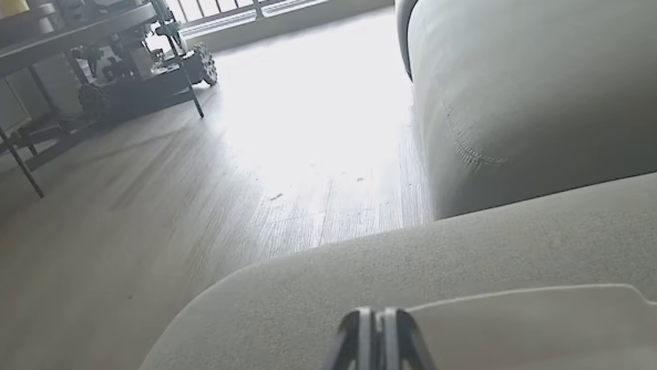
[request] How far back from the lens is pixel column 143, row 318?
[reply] 113.6 cm
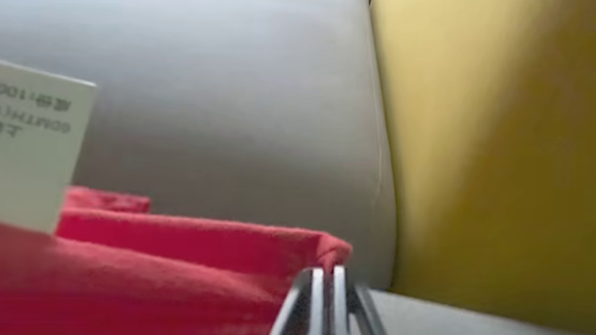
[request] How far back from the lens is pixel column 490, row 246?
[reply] 42.0 cm
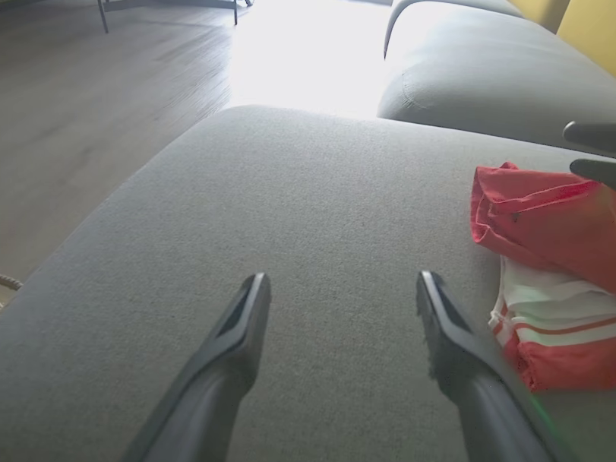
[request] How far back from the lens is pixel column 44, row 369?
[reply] 21.4 cm
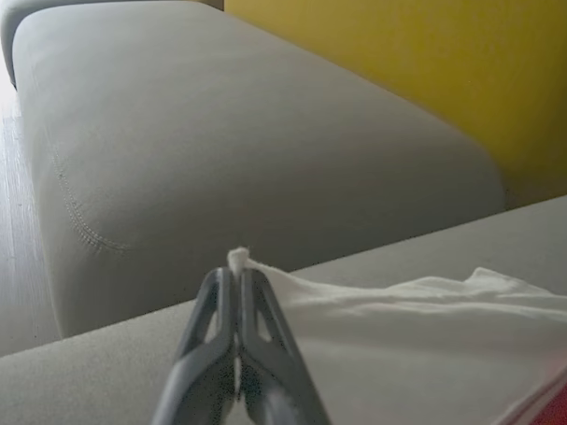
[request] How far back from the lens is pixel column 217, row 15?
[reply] 108.7 cm
